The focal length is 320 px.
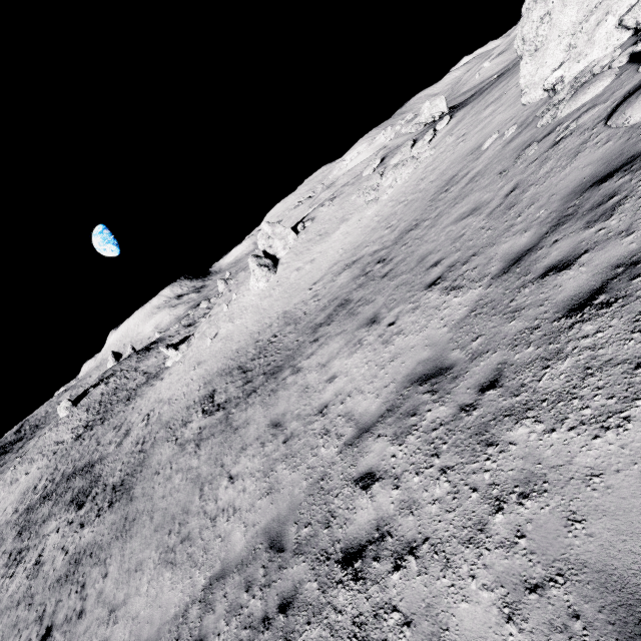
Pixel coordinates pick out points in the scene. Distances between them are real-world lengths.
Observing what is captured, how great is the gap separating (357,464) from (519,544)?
308 cm

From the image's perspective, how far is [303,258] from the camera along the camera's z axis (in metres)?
25.3

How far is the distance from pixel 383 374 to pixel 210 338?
2493 centimetres

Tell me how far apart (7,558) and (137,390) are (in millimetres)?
21686

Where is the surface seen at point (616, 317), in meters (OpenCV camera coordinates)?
(2.96, -0.03, 3.20)

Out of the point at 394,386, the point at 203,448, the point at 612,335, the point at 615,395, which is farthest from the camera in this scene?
the point at 203,448

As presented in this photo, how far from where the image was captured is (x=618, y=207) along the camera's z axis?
4.31m

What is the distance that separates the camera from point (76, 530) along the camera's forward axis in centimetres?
1739

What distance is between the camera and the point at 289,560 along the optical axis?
522 centimetres

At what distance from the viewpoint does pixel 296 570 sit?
4.92 meters

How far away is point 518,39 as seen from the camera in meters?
11.6

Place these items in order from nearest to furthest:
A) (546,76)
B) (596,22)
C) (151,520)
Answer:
1. (596,22)
2. (546,76)
3. (151,520)

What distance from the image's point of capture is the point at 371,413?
6336mm

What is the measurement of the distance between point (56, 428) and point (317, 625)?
6280 centimetres

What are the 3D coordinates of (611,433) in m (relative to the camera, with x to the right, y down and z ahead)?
(2.37, 0.92, 2.61)

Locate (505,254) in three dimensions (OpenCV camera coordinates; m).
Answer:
(3.49, -1.24, 6.06)

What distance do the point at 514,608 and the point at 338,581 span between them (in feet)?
8.03

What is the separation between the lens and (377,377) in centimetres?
705

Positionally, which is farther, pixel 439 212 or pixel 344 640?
pixel 439 212

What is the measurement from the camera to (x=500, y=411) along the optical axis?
12.1ft

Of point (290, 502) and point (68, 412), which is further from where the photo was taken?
point (68, 412)

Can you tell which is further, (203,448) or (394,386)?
(203,448)

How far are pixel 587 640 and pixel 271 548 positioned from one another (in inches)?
201
